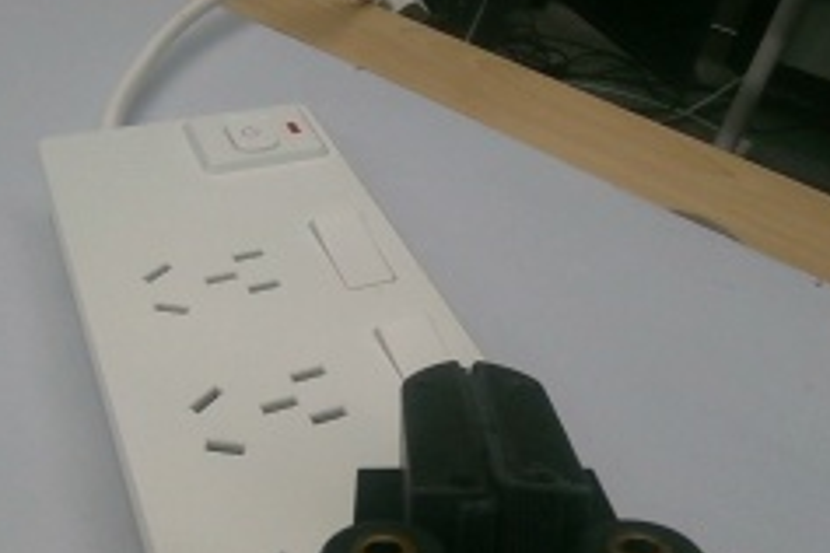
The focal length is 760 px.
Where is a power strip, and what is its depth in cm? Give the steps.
Pixel: (264, 309)
Endpoints: (110, 410), (452, 317)
Apparent span = √((452 - 110)² + (410 - 317)²) = 354 px
Actual span ≈ 8.3 cm
Distance = focal length · actual span / apparent span = 760 · 8.3 / 354 = 17.8 cm
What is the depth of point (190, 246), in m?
0.20
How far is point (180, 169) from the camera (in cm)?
22.0
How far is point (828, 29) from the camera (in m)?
1.32
